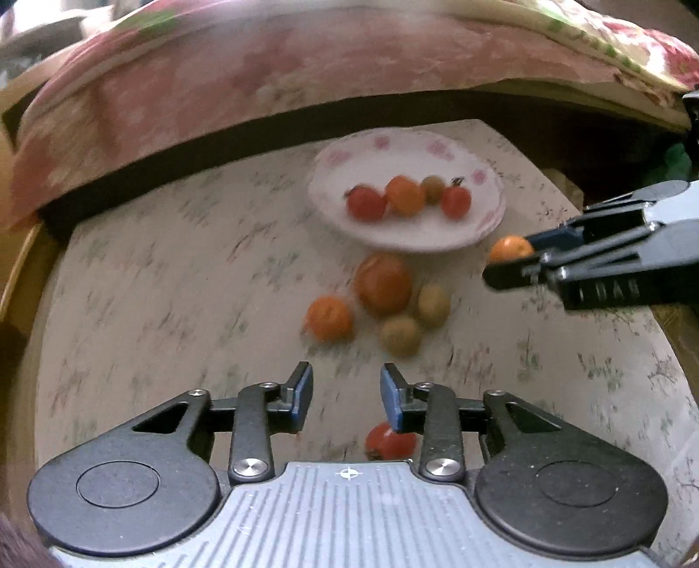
Compare the depth of the pink floral bedspread at pixel (x=185, y=70) and the red cherry tomato at pixel (x=382, y=444); which is closer to the camera? Return JSON.
=> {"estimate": "red cherry tomato"}
Determine the physical width of the large red-brown fruit at pixel (x=382, y=278). In inches, please. Return JSON.
=> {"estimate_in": 1.5}
Estimate depth: the large red-brown fruit at pixel (x=382, y=278). In inches, please. Return JSON.
=> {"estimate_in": 8.5}
What distance is there between the red cherry tomato at pixel (x=382, y=444) and the large red-brown fruit at pixel (x=382, y=278) in inches? Return JSON.
=> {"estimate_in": 4.2}
